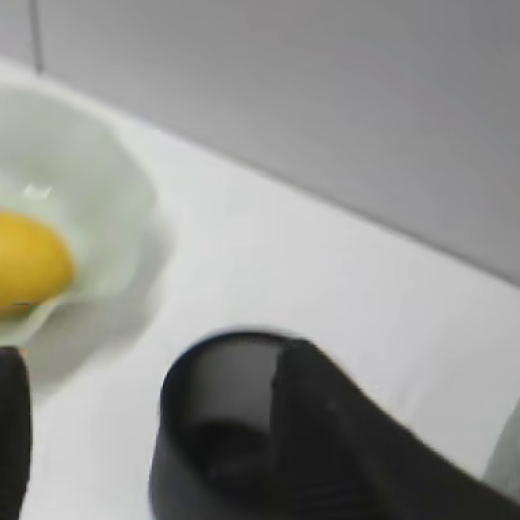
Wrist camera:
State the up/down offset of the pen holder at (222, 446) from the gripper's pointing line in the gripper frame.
down 0.139 m
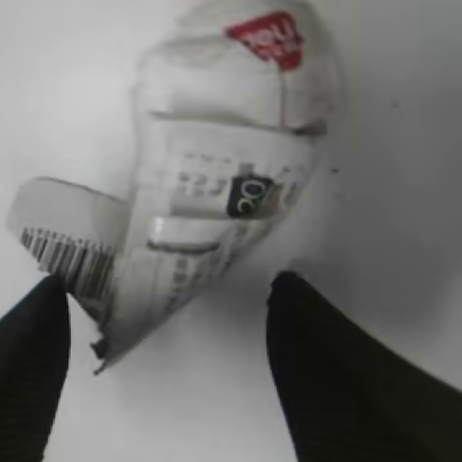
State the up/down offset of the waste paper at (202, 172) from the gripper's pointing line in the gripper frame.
up 0.034 m
